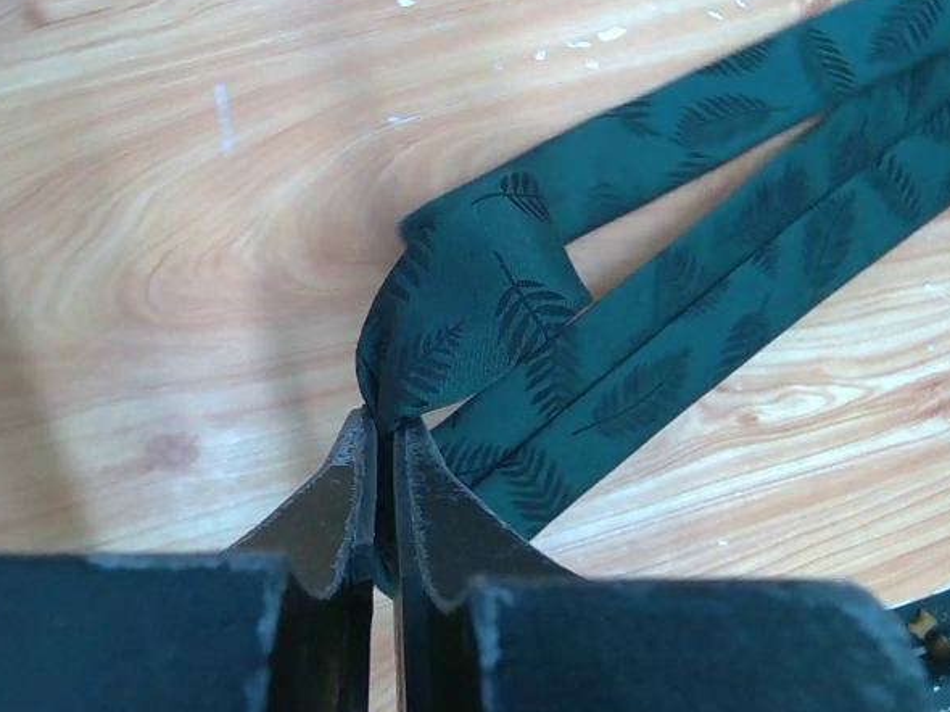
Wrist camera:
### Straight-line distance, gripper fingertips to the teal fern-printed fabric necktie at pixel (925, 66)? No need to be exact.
9 inches

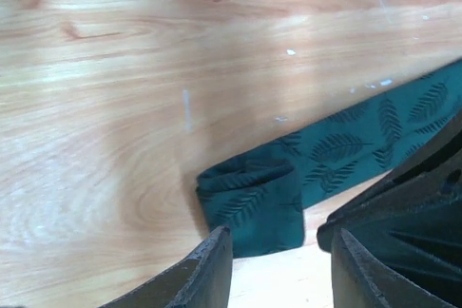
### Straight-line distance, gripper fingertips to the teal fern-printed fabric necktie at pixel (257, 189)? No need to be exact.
3 inches

